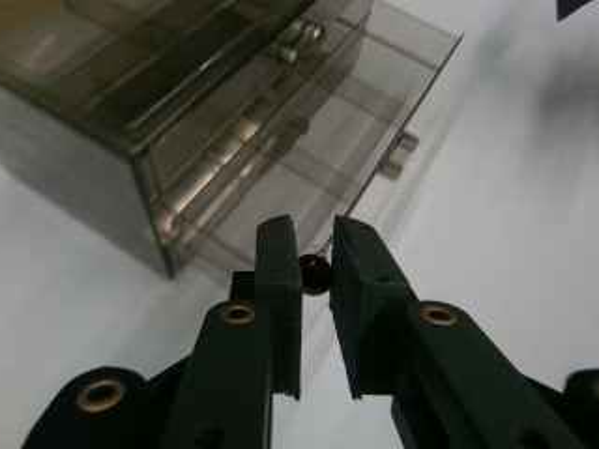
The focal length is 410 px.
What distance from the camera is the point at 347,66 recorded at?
0.328 metres

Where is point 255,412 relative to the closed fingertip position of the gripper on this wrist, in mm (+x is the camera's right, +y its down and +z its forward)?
(-9, 16, -64)

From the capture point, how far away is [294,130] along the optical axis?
28.0 cm

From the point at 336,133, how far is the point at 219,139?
131 millimetres

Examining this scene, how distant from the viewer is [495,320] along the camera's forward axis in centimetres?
24.4

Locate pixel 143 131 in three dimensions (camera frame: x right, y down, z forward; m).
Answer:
(-0.056, -0.033, 0.143)

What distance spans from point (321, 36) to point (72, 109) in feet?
0.435

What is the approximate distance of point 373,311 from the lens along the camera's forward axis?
2.98 inches

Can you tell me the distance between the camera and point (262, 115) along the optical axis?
0.223 meters

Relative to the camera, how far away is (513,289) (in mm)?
257

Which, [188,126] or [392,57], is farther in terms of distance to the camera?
[392,57]

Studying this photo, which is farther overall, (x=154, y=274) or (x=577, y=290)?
(x=577, y=290)

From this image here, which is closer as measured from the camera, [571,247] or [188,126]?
[188,126]

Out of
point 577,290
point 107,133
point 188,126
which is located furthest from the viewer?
point 577,290

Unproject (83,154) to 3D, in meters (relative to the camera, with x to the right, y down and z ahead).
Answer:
(-0.086, -0.028, 0.157)

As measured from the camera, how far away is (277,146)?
27.0 centimetres

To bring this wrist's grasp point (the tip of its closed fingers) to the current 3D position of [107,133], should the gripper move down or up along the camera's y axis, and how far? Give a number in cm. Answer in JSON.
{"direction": "up", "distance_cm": 4.0}

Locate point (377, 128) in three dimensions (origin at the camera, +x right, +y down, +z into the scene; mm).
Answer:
(58, -73, 312)

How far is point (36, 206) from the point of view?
0.786 feet

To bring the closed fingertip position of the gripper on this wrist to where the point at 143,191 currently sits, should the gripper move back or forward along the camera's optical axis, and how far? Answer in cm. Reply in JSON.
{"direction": "forward", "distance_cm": 4.2}

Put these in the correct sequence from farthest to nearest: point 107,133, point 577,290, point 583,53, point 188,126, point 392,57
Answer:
1. point 583,53
2. point 392,57
3. point 577,290
4. point 188,126
5. point 107,133

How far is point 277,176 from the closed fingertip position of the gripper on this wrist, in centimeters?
16.9

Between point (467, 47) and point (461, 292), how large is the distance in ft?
0.811

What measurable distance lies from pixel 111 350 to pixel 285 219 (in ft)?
0.479

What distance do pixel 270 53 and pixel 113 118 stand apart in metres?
0.086

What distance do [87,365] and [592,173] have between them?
1.200ft

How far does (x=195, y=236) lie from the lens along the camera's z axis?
0.177 metres
